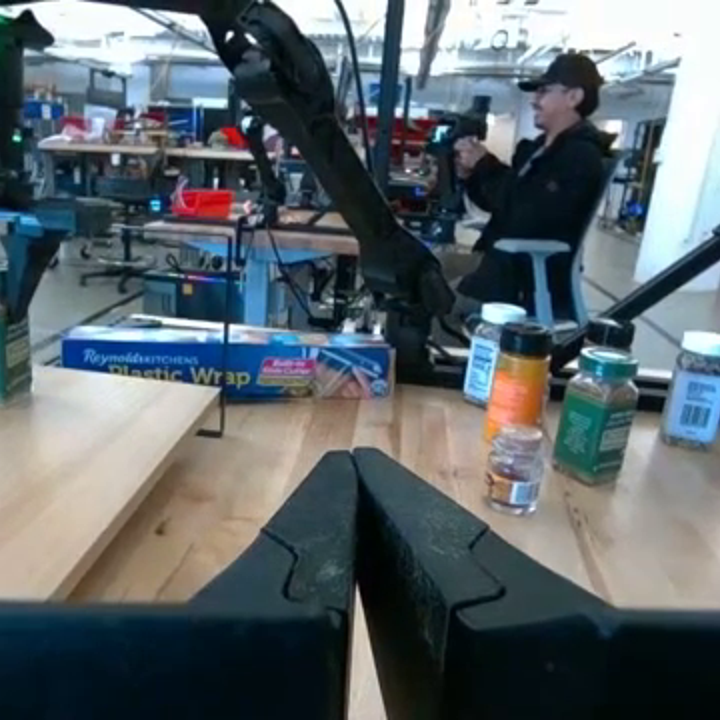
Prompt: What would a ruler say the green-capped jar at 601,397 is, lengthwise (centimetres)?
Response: Approximately 11.2 centimetres.

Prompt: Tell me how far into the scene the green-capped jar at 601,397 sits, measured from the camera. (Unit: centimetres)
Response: Approximately 52.6 centimetres.

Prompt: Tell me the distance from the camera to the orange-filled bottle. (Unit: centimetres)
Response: Approximately 58.0 centimetres.

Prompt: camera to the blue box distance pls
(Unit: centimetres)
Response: Approximately 68.2 centimetres.

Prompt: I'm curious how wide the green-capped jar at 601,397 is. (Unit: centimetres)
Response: Approximately 5.5 centimetres.

